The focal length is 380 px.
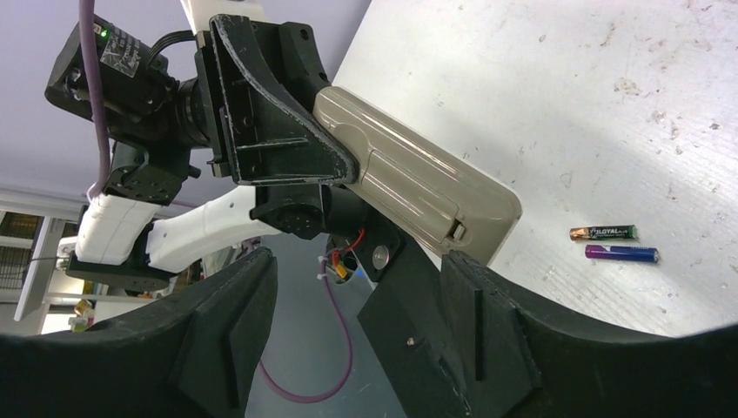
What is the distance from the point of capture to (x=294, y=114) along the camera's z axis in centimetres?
21.3

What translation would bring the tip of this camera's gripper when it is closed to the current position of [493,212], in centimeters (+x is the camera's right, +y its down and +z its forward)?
(5.9, -1.6, 1.6)

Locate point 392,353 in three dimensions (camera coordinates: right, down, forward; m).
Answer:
(0.030, 0.163, 0.423)

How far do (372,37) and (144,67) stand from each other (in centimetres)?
42.0

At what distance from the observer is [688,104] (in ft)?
0.825

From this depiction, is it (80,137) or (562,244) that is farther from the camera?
(80,137)

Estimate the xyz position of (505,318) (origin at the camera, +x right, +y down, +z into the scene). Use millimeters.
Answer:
(32, 25, 86)

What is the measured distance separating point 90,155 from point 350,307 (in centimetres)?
51.1

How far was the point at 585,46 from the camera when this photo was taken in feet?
1.042

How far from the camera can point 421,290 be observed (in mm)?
410

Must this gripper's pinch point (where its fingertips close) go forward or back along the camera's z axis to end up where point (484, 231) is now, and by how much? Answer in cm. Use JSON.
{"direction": "forward", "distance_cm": 1.9}

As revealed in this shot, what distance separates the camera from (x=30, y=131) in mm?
579

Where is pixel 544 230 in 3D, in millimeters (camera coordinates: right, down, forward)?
(149, 18, 315)

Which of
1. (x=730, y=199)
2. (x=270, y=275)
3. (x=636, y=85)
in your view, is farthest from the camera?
(x=636, y=85)

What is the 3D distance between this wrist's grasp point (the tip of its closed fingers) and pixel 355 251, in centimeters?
36.3

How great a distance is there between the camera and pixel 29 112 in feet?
1.852

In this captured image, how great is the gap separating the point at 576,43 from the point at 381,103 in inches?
10.75

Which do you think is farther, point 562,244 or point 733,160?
point 562,244

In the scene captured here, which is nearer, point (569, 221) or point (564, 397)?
point (564, 397)

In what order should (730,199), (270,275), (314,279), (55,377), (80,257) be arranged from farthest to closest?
(314,279) > (80,257) > (730,199) > (270,275) > (55,377)

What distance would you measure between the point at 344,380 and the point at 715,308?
38.5 centimetres

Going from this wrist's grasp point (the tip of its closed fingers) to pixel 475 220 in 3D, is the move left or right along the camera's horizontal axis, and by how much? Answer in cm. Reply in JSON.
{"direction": "right", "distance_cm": 5.2}

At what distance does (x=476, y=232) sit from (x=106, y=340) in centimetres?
14.5

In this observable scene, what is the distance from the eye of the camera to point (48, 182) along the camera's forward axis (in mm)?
629

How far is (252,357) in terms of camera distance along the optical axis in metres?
0.120

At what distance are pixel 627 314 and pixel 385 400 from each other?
26.6cm

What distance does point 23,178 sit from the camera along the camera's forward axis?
0.612m
